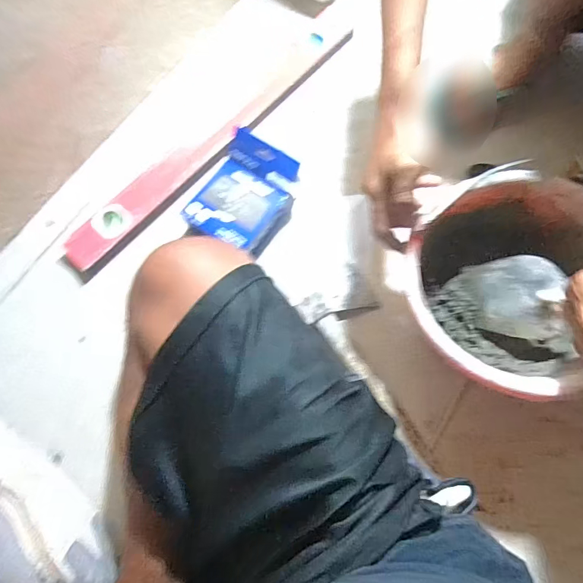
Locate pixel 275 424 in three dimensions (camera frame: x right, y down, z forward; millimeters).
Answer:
(-14, 121, 377)

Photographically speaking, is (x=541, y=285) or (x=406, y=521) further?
(x=541, y=285)

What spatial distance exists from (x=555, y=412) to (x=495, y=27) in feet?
2.108

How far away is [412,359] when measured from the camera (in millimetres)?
557

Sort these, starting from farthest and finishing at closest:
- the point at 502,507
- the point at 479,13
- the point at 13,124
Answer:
the point at 479,13, the point at 13,124, the point at 502,507

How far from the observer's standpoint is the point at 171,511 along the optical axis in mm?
408

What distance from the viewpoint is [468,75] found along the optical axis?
0.633 meters

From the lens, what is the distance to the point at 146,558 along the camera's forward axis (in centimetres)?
43.2

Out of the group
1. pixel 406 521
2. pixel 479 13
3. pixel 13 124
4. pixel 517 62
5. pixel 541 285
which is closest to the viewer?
pixel 406 521

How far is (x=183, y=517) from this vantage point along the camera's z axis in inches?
15.81

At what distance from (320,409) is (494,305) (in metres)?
0.257

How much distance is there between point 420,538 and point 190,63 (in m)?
0.750

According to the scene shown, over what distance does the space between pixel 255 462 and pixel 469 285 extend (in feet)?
1.080

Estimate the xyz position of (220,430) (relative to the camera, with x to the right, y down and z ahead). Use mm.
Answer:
(-65, 127, 378)

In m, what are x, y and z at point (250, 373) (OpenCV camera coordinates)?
(-0.037, 0.074, 0.378)

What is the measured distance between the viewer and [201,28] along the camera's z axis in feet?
2.217

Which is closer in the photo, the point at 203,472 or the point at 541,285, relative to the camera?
the point at 203,472

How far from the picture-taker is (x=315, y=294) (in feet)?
1.842

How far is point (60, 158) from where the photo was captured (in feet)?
2.091

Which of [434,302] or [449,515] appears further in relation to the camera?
[434,302]

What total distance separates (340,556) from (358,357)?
0.250m

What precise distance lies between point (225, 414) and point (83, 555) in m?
0.239

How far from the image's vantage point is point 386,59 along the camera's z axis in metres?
0.406
